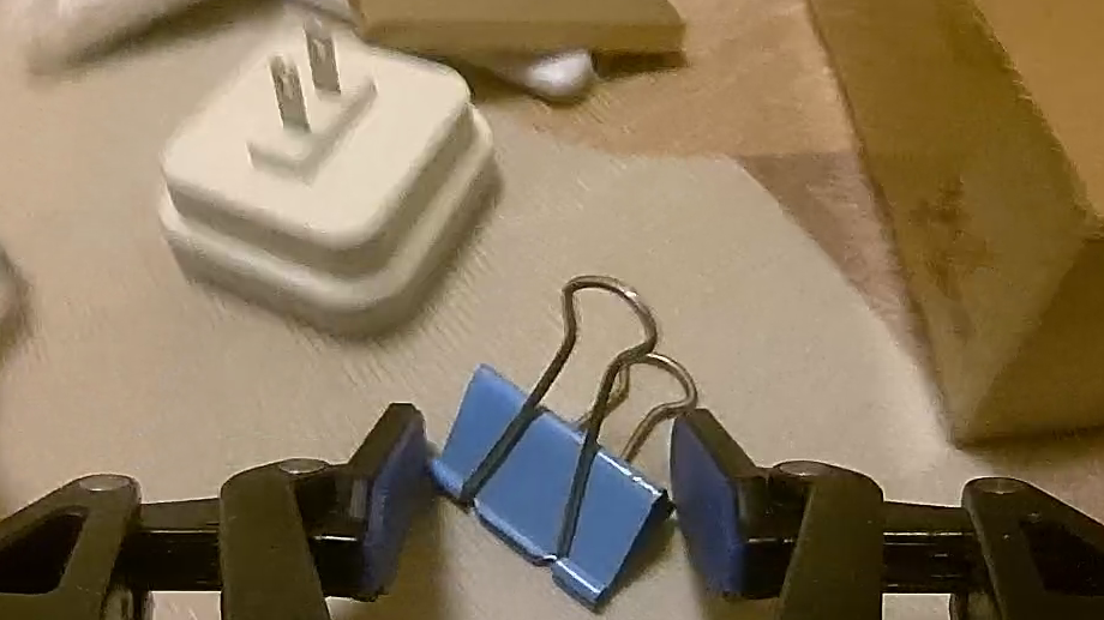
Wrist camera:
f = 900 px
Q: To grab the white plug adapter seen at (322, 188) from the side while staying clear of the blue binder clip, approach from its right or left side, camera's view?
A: Left
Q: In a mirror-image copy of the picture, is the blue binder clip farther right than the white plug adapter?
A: No
